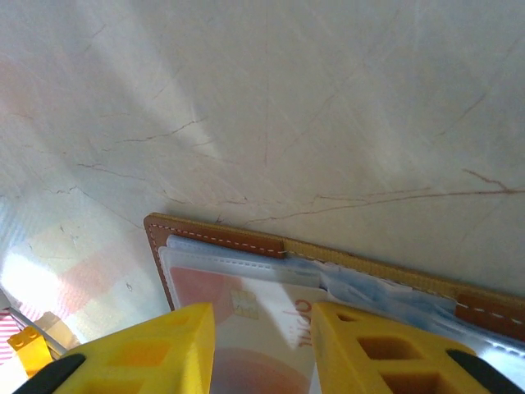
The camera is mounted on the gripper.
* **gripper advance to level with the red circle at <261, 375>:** 12mm
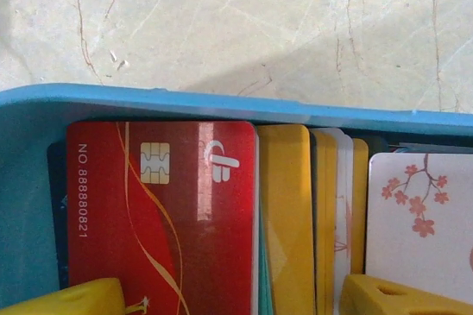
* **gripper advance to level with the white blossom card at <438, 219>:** 6mm
